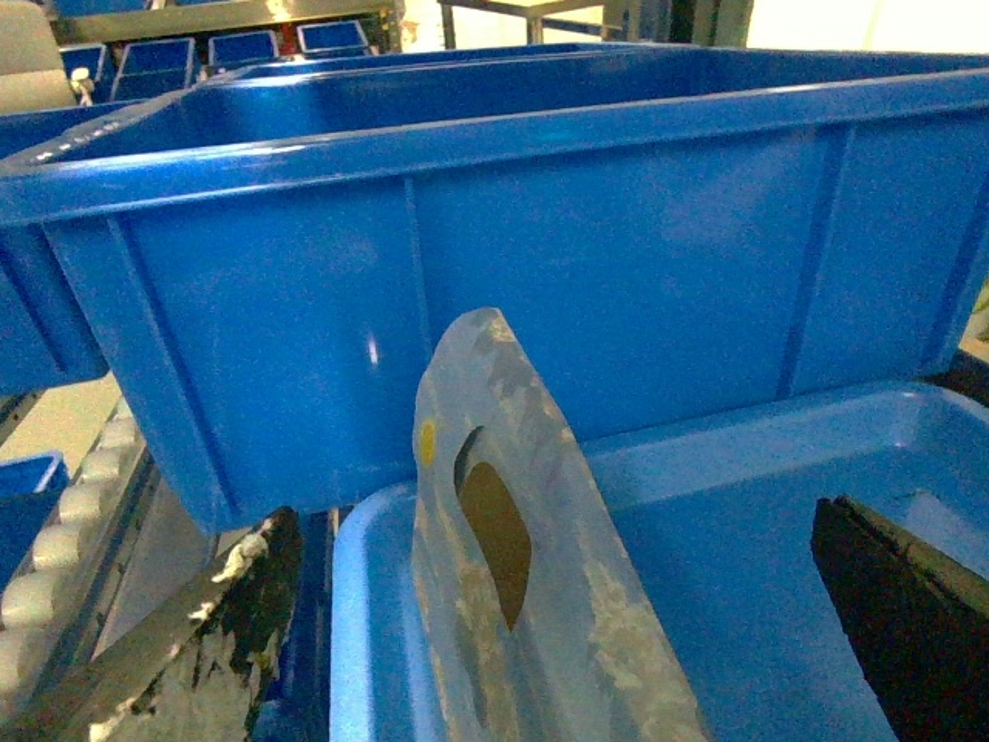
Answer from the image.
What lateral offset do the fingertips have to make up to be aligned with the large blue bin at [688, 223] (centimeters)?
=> Right 7.2 cm
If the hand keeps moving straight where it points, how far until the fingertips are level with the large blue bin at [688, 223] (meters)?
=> 0.195 m
